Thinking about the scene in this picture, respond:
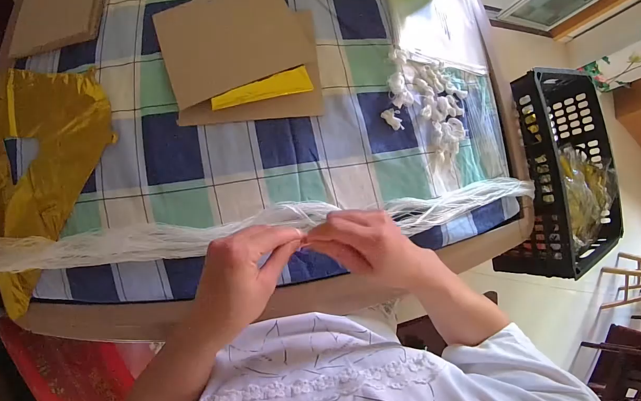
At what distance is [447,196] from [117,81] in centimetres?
49.1

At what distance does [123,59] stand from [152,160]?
0.15 m

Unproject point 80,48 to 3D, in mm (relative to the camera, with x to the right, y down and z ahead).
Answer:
(-346, -194, 322)

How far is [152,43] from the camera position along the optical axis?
35.6 centimetres

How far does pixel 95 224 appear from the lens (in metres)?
0.33

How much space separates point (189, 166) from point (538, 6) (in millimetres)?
2188

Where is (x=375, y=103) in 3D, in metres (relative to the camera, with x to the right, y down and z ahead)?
(0.078, -0.136, 0.438)

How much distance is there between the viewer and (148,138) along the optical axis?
0.35m

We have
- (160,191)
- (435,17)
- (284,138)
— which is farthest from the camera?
(435,17)

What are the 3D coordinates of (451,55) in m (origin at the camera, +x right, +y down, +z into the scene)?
(0.226, -0.245, 0.483)

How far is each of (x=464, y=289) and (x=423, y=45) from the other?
1.236ft

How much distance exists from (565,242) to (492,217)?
227mm

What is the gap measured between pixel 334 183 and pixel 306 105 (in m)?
0.11

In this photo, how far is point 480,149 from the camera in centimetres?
49.8

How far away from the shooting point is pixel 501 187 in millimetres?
487

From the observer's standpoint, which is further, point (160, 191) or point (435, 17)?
point (435, 17)

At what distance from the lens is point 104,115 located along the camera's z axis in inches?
12.79

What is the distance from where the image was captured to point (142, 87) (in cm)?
35.2

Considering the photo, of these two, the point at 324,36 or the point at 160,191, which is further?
the point at 324,36

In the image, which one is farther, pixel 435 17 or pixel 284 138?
pixel 435 17

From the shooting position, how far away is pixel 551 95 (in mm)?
692

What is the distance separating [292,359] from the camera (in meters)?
0.32

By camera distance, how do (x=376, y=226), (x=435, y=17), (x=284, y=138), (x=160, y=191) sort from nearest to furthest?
(x=376, y=226) < (x=160, y=191) < (x=284, y=138) < (x=435, y=17)
